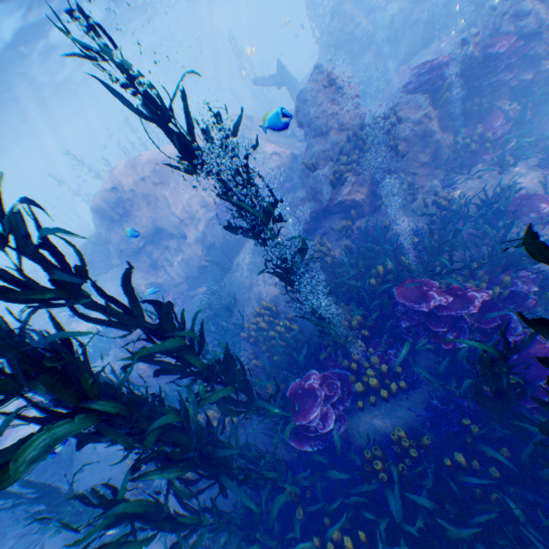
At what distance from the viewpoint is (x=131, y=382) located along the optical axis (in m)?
6.33

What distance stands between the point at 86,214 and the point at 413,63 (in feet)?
193

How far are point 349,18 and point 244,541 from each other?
25.1 meters

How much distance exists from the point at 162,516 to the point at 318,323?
12.0 ft

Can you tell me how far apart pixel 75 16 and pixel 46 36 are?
2275cm

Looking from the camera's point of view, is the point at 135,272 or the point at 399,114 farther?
the point at 135,272

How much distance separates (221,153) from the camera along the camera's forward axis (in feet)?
11.2

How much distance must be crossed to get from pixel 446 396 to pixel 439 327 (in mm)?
1459

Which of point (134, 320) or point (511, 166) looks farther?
point (511, 166)

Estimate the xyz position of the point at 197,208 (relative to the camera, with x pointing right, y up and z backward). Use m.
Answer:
(-3.87, 3.31, -13.84)

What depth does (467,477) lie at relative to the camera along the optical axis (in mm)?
4395

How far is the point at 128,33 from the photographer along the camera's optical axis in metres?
28.1

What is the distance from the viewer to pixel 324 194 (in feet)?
28.3

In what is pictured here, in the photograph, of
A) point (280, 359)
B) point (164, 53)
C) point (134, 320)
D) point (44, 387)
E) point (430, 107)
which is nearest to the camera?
point (44, 387)

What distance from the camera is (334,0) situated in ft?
76.2

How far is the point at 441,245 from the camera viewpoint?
250 inches

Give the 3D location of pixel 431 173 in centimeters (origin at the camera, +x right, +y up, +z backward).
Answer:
(504, 323, -880)

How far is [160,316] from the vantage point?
12.9 feet

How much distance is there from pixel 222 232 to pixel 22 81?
864 inches

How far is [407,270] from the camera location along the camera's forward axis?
6371 millimetres

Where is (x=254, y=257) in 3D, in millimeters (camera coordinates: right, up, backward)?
(-795, 660, -10828)

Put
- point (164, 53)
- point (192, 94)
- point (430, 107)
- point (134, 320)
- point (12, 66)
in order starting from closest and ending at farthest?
point (134, 320), point (430, 107), point (12, 66), point (164, 53), point (192, 94)

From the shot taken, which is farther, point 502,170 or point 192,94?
point 192,94
